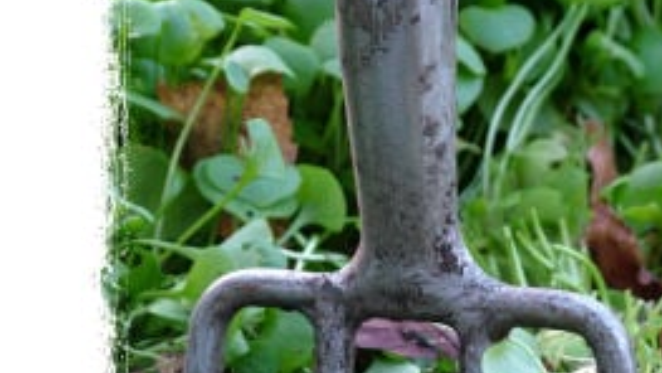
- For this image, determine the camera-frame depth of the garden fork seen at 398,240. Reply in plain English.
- Approximately 1.13 m.
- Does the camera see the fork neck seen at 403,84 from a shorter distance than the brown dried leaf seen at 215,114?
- yep
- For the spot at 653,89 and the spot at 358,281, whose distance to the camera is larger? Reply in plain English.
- I think the spot at 653,89.
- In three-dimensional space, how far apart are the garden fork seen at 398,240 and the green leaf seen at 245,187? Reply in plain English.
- My estimate is 0.15 m.
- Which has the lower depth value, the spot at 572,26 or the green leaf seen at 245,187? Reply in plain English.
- The green leaf seen at 245,187, I think.
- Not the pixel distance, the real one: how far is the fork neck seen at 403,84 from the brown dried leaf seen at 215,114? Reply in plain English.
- The distance is about 0.23 m.
